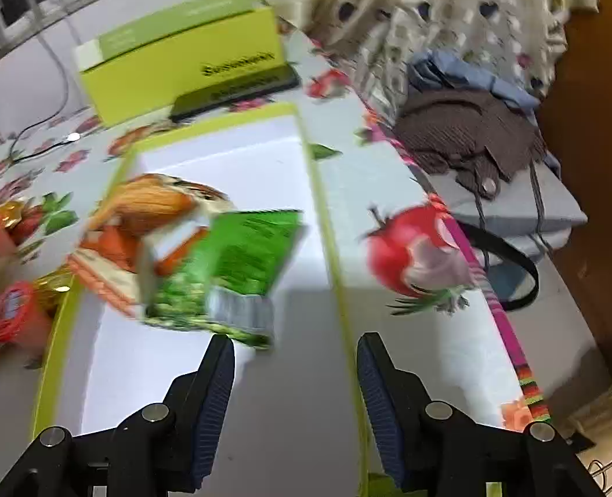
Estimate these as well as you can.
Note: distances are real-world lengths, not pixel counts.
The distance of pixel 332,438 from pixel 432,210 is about 15 cm.
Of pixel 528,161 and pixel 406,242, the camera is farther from pixel 528,161.
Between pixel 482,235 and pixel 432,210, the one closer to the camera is pixel 432,210.
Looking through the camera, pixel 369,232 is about 22 cm away.
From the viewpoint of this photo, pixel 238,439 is 14 cm away.
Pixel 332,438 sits 14 cm from the camera.
